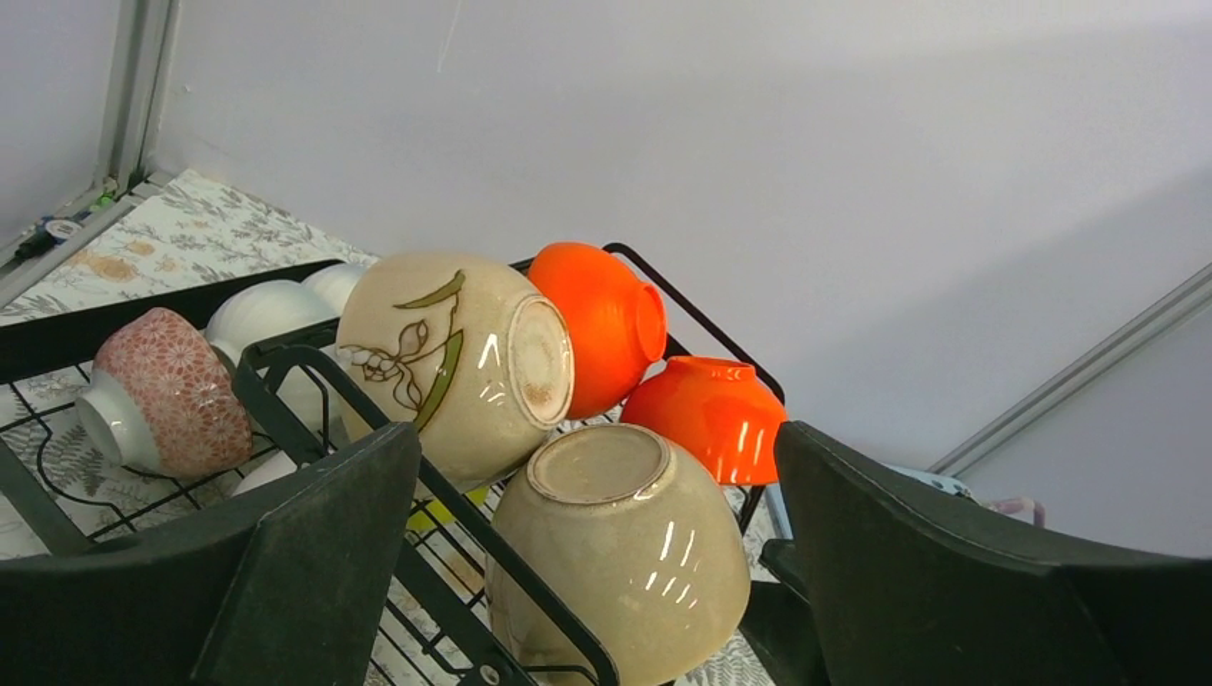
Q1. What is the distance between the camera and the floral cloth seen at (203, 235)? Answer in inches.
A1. 23.5 inches from the camera.

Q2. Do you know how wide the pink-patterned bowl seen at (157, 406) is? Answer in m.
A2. Probably around 0.086 meters.

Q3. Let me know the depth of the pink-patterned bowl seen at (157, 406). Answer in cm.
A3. The camera is 34.9 centimeters from the pink-patterned bowl seen at (157, 406).

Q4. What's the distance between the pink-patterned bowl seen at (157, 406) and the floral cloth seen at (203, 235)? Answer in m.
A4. That's roughly 0.320 meters.

